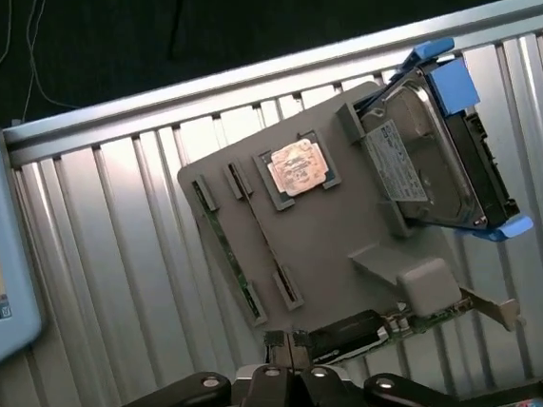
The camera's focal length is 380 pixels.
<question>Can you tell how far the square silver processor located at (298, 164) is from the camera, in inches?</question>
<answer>Estimated at 13.4 in.</answer>
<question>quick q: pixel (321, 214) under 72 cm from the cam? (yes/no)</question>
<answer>yes</answer>
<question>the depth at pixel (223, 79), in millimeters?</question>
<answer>358 mm or so.</answer>
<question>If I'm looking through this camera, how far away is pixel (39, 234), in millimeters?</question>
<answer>I'd estimate 354 mm.</answer>
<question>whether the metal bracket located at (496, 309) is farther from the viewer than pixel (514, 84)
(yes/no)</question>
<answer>no</answer>
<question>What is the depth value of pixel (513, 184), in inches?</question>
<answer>Pixel (513, 184) sits about 14.5 in away.</answer>
